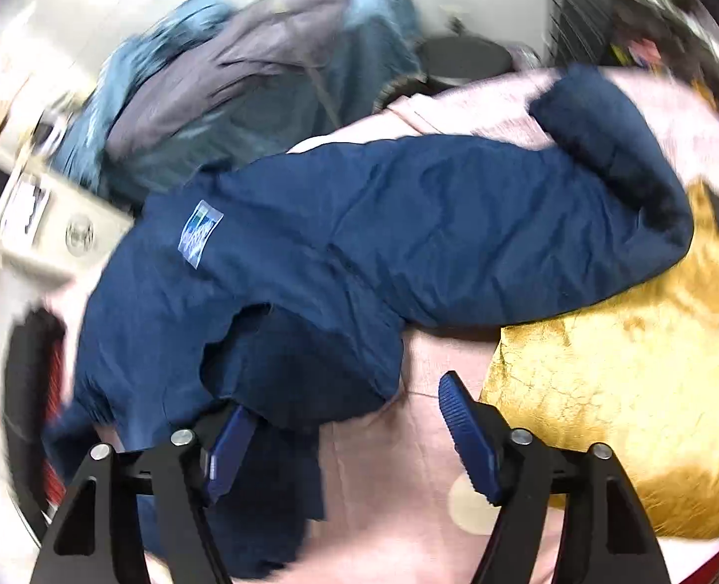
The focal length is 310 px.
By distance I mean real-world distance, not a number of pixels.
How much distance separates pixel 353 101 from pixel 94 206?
1145 mm

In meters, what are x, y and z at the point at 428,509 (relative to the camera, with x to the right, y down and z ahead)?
(0.067, 0.204, 0.230)

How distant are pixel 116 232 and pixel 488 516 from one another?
5.030ft

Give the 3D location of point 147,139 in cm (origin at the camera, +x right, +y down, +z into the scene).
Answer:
(-75.3, -55.3, 79.9)

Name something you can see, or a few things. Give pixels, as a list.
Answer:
- gold cushion (639,396)

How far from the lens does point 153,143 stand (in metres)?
0.827

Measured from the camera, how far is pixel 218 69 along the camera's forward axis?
20.94 inches

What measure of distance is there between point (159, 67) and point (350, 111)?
108.1 centimetres

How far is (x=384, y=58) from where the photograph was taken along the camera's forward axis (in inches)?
22.32

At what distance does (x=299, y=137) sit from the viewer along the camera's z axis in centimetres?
76.1

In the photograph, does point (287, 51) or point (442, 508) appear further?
point (287, 51)

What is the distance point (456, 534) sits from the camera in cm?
21.2

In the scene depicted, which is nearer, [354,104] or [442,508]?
[442,508]

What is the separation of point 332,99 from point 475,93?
1.369 feet

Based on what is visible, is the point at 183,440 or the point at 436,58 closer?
the point at 183,440

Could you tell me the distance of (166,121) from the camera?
0.708 metres

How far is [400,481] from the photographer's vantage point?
24.7cm

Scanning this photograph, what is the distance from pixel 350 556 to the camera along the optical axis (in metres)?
0.236
